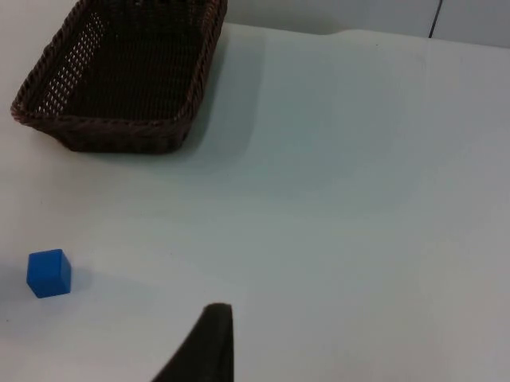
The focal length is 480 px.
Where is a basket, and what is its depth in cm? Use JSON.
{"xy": [127, 72], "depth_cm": 63.3}
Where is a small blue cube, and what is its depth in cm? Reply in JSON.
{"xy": [49, 273], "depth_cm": 42.0}
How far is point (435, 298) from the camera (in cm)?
44.0
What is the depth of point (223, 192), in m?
0.518
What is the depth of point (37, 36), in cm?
70.3
